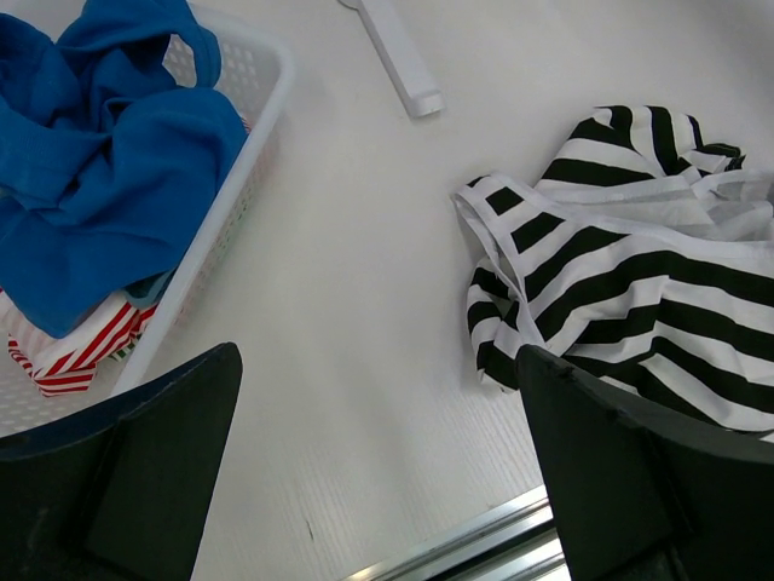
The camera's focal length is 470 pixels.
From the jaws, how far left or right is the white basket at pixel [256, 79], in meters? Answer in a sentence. The TCP must translate sideways to align with the white basket at pixel [256, 79], by 0.111 m left.
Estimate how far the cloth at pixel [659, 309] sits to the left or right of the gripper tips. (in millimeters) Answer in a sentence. Laterally, the cloth at pixel [659, 309] lies away from the gripper tips by 193 mm right.
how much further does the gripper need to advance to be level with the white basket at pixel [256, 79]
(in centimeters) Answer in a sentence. Along where the gripper points, the separation between its tips and the white basket at pixel [256, 79] is 31.1 cm.
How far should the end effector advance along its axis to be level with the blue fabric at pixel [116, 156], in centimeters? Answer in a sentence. The forward distance from the fingertips along the approach axis to the blue fabric at pixel [116, 156] is 17.0 cm.
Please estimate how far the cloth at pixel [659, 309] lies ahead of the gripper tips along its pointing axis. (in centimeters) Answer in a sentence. The forward offset of the cloth at pixel [659, 309] from the gripper's fingertips along the gripper's axis is 12.7 cm.
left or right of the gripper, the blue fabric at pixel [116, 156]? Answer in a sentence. For alignment with the blue fabric at pixel [116, 156], the direction of travel is left.
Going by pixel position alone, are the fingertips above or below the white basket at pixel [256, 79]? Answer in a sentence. The fingertips appear below the white basket at pixel [256, 79] in the frame.
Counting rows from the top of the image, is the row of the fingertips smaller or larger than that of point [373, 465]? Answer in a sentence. The row number is smaller for the fingertips.
